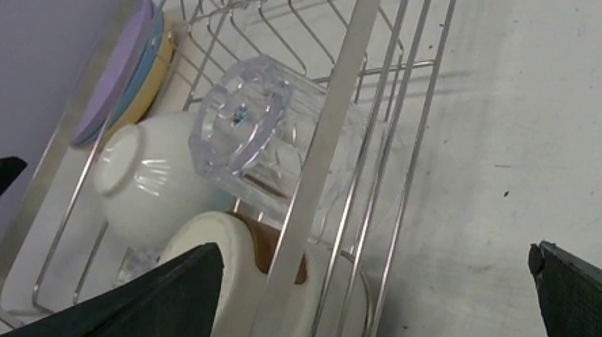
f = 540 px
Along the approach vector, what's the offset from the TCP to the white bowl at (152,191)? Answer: 5.4 in.
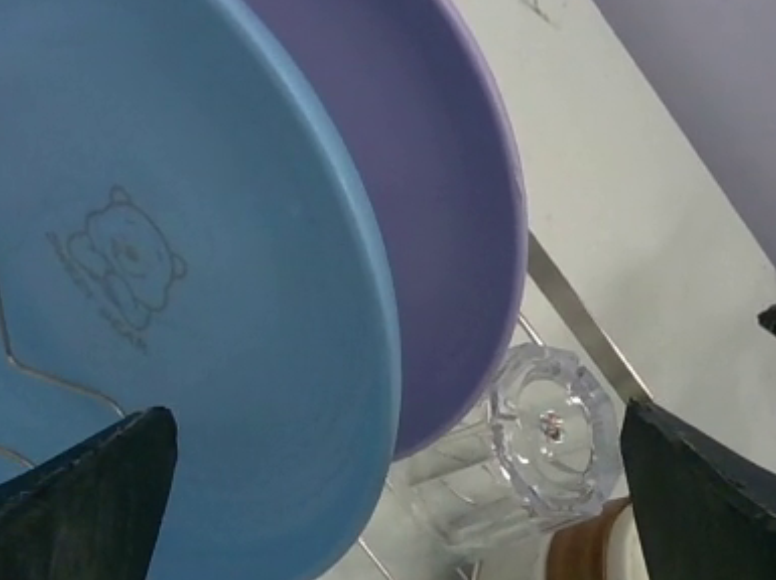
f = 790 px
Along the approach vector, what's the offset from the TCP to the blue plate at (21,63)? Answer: 3.7 in.
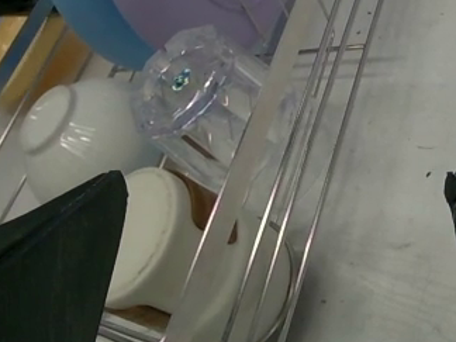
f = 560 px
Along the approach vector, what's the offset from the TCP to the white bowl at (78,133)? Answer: 5.6 in.
